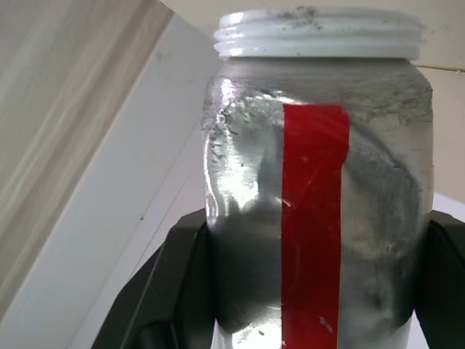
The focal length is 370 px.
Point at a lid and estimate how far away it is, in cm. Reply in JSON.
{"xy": [304, 30], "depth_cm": 6.3}
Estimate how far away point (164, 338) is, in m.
0.060
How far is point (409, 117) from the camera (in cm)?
6.6
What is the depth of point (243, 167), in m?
0.068
